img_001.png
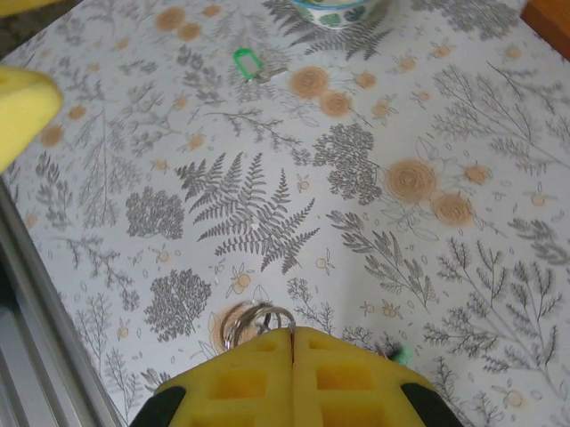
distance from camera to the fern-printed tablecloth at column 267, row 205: 31.6 cm
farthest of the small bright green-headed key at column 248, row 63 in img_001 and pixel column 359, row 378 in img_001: The small bright green-headed key at column 248, row 63 in img_001
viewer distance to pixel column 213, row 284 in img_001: 29.9 cm
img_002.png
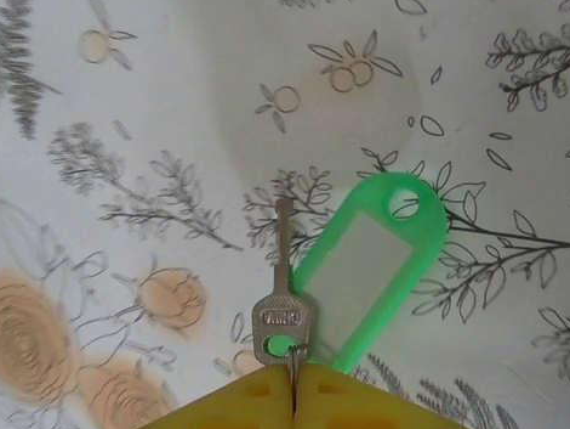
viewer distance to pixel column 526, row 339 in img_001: 24.1 cm
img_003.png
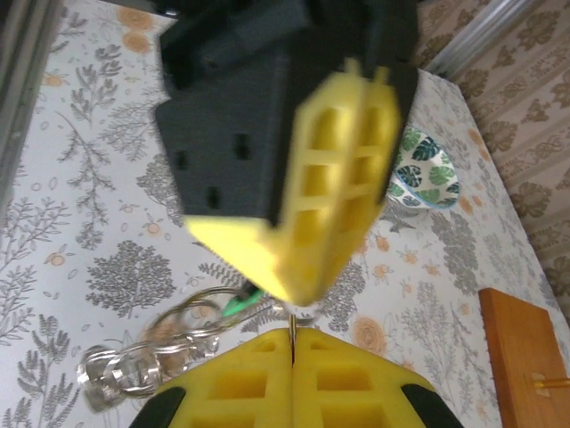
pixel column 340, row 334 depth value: 33.2 cm
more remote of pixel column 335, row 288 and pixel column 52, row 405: Pixel column 335, row 288
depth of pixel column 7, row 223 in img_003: 24.5 cm
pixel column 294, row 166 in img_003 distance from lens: 7.3 cm
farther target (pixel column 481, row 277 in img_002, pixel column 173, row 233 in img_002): Pixel column 173, row 233 in img_002
